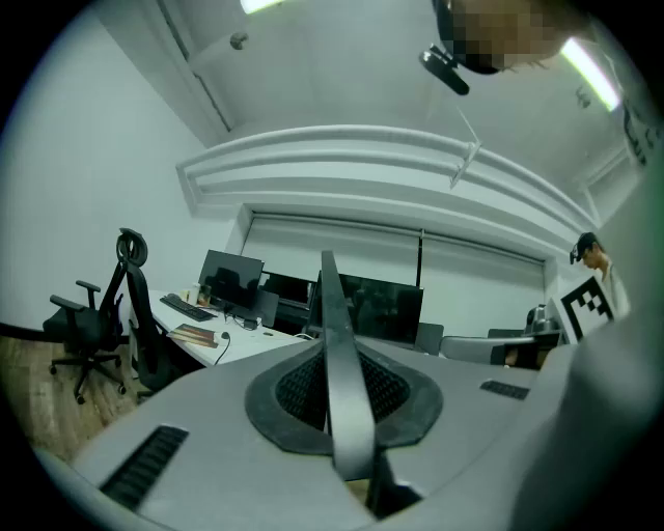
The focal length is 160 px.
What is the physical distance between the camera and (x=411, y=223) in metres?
1.218

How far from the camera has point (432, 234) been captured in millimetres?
1252

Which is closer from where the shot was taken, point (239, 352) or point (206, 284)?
point (239, 352)

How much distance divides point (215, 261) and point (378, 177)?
1441 millimetres

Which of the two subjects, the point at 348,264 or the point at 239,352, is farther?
the point at 348,264

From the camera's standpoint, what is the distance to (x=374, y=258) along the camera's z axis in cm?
130.8

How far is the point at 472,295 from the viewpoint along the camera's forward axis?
1104 mm

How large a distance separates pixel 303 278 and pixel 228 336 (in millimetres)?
811

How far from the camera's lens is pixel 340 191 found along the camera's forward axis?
1.278 m

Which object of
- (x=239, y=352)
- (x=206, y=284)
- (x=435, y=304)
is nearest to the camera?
(x=239, y=352)

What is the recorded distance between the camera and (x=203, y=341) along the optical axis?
51.9 cm

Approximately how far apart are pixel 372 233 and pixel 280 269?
89.3 cm

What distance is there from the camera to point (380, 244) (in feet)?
4.363

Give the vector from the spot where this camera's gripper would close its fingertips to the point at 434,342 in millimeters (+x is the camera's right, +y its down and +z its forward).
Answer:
(609, 438, 703)

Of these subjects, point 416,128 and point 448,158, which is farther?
point 416,128

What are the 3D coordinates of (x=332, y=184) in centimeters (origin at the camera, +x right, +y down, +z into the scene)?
(-1.6, -66.8, 123.0)

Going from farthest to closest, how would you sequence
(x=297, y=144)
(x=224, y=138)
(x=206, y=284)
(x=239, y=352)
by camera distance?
(x=224, y=138), (x=297, y=144), (x=206, y=284), (x=239, y=352)

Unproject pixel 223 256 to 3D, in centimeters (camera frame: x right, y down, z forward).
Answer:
(-85.2, -5.3, 105.8)

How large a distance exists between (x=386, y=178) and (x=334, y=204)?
464 millimetres

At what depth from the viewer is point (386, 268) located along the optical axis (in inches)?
50.21

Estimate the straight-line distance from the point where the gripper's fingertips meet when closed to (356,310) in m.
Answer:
0.749

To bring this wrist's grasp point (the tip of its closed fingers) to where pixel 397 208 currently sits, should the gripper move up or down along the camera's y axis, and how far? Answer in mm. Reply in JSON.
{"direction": "up", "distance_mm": 489}

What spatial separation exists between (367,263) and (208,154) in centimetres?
172.1

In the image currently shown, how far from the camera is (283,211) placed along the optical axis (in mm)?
1434

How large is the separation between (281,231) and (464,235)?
5.623 feet

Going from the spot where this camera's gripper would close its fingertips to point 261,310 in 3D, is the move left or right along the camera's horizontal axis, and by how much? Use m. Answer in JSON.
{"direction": "left", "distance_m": 0.519}

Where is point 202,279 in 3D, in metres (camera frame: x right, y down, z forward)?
(-1.055, 0.128, 1.038)
